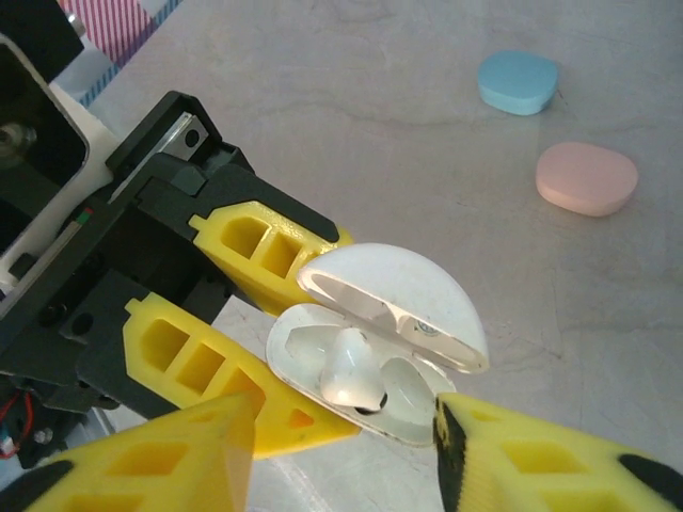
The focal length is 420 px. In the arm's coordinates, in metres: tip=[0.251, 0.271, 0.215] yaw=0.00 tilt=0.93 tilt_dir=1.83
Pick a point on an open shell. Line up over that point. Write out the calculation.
Open shell: pixel (320, 352)
Going straight down, the gripper lands at: (343, 415)
Offset right in the picture ≈ -0.006 m
Offset up in the picture ≈ 0.014 m
Picture right, in the arm's axes = (cos(yaw), sin(yaw)) = (cos(0.00), sin(0.00)) = (1.000, 0.000)
Picture up, in the arm's axes = (-sin(yaw), cos(yaw)) = (0.000, 1.000)
Move = offset right × picture right + offset up × picture up = -0.006 × (1.000, 0.000) + 0.014 × (0.000, 1.000) = (-0.006, 0.014) m
Goal = tip + move = (0.251, 0.271) + (-0.006, 0.014) = (0.245, 0.285) m
Length of the move = √((-0.006)² + 0.014²) = 0.015 m
Lined up before moving (within 0.02 m)? 0.015 < 0.02, so yes
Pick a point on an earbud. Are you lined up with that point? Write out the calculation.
Earbud: pixel (347, 373)
Going straight down, the gripper lands at: (343, 415)
Offset right in the picture ≈ 0.002 m
Offset up in the picture ≈ 0.008 m
Picture right, in the arm's axes = (cos(yaw), sin(yaw)) = (cos(0.00), sin(0.00)) = (1.000, 0.000)
Picture up, in the arm's axes = (-sin(yaw), cos(yaw)) = (0.000, 1.000)
Move = offset right × picture right + offset up × picture up = 0.002 × (1.000, 0.000) + 0.008 × (0.000, 1.000) = (0.002, 0.008) m
Goal = tip + move = (0.251, 0.271) + (0.002, 0.008) = (0.253, 0.279) m
Length of the move = √(0.002² + 0.008²) = 0.008 m
Lined up (within 0.02 m)? 0.008 < 0.02, so yes
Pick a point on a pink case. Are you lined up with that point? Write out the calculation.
Pink case: pixel (587, 178)
Going straight down, the gripper lands at: (343, 415)
Offset right in the picture ≈ 0.109 m
Offset up in the picture ≈ 0.149 m
Picture right, in the arm's axes = (cos(yaw), sin(yaw)) = (cos(0.00), sin(0.00)) = (1.000, 0.000)
Picture up, in the arm's axes = (-sin(yaw), cos(yaw)) = (0.000, 1.000)
Move = offset right × picture right + offset up × picture up = 0.109 × (1.000, 0.000) + 0.149 × (0.000, 1.000) = (0.109, 0.149) m
Goal = tip + move = (0.251, 0.271) + (0.109, 0.149) = (0.360, 0.420) m
Length of the move = √(0.109² + 0.149²) = 0.185 m
Lined up (within 0.02 m)? 0.185 ≥ 0.02, so no
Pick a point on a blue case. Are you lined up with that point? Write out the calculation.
Blue case: pixel (518, 82)
Going straight down, the gripper lands at: (343, 415)
Offset right in the picture ≈ 0.084 m
Offset up in the picture ≈ 0.240 m
Picture right, in the arm's axes = (cos(yaw), sin(yaw)) = (cos(0.00), sin(0.00)) = (1.000, 0.000)
Picture up, in the arm's axes = (-sin(yaw), cos(yaw)) = (0.000, 1.000)
Move = offset right × picture right + offset up × picture up = 0.084 × (1.000, 0.000) + 0.240 × (0.000, 1.000) = (0.084, 0.240) m
Goal = tip + move = (0.251, 0.271) + (0.084, 0.240) = (0.335, 0.511) m
Length of the move = √(0.084² + 0.240²) = 0.254 m
Lined up (within 0.02 m)? 0.254 ≥ 0.02, so no
